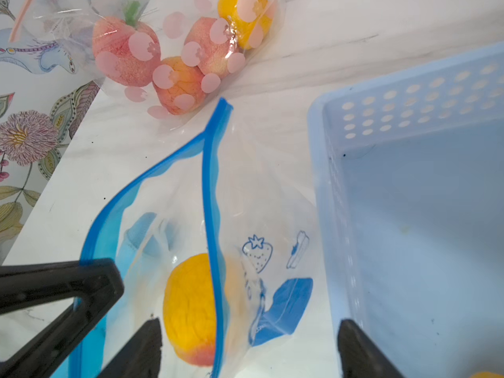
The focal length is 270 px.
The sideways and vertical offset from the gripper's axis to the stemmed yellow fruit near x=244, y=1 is 1 centimeter left and 12 centimeters up.
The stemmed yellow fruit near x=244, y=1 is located 29 centimeters from the end effector's fingertips.
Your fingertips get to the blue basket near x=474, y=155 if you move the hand 18 centimeters right, 1 centimeter up and 14 centimeters forward.
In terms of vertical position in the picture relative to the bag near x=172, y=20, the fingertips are further down.
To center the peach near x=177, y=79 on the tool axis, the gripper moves 8 centimeters left and 6 centimeters up.
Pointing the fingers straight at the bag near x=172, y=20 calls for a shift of 7 centimeters left and 11 centimeters up.
